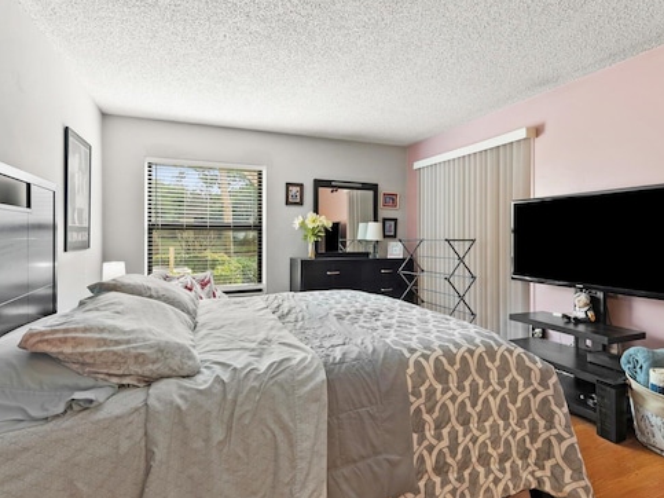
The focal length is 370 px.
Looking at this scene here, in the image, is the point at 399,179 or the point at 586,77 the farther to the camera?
the point at 399,179

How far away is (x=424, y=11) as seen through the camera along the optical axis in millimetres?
2001

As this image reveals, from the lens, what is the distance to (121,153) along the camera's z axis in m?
3.77

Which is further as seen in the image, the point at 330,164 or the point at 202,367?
the point at 330,164

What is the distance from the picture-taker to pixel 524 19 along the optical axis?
2090mm

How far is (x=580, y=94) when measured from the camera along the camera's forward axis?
2904 millimetres

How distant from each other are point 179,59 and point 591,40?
276 cm

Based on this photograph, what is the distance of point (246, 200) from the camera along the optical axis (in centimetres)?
433

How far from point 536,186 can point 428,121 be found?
134 cm

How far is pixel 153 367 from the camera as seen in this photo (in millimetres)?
1201

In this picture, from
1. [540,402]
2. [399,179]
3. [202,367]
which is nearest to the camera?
[202,367]

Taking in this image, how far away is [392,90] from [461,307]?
96.0 inches

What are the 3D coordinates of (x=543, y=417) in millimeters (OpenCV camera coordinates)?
(881, 698, 1576)

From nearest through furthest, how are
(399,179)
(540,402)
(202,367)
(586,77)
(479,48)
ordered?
(202,367) < (540,402) < (479,48) < (586,77) < (399,179)

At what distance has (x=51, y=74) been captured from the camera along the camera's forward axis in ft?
7.56

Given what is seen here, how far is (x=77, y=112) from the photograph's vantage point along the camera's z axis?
2.83m

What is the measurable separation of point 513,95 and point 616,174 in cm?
110

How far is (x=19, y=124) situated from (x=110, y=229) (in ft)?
6.73

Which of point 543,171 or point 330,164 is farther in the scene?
point 330,164

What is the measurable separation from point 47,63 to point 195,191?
1.96 m

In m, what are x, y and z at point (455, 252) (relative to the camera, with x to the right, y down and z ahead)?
(1.36, 0.03, 4.06)

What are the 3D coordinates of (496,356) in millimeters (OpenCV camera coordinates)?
(694, 451, 1580)

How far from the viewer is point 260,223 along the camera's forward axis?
4.39m
